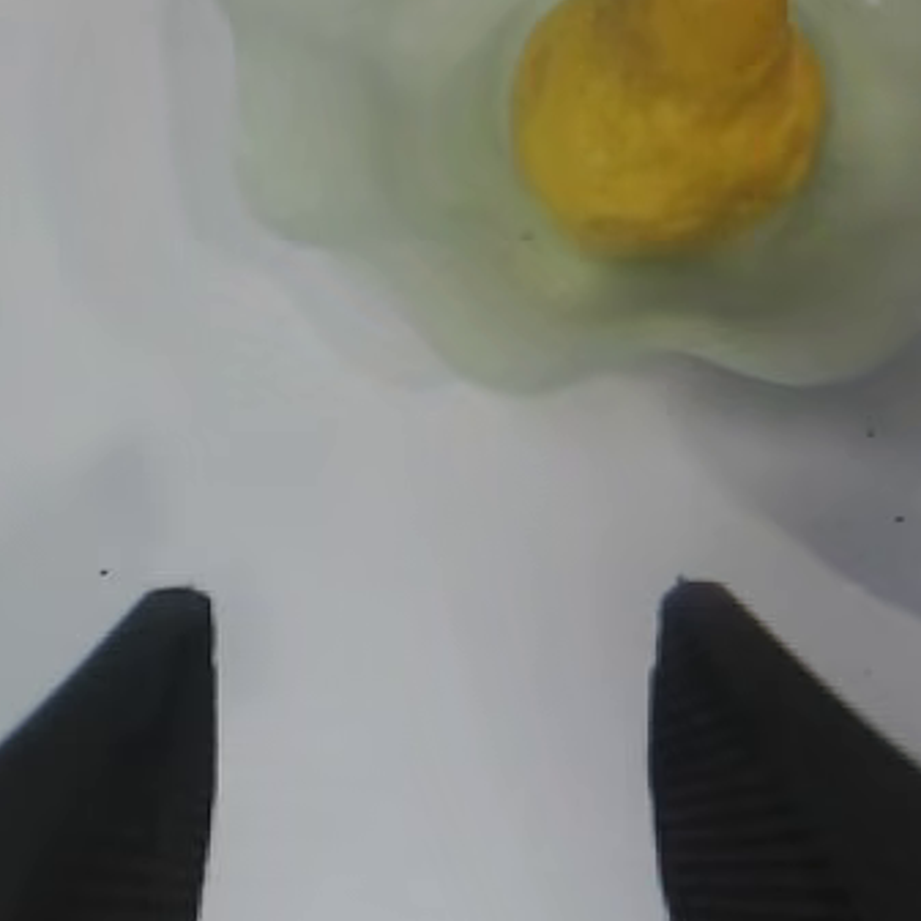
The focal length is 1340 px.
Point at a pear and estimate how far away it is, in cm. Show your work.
Location: (673, 97)
Edges: (519, 161), (807, 41)
Apparent size = √((807 - 519)² + (161 - 41)²) = 312 px
Real size ≈ 7.2 cm
Depth = focal length · real size / apparent size = 1340 · 7.2 / 312 = 30.9 cm
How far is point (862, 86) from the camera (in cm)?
36.0
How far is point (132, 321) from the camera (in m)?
0.38
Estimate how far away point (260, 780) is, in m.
0.32
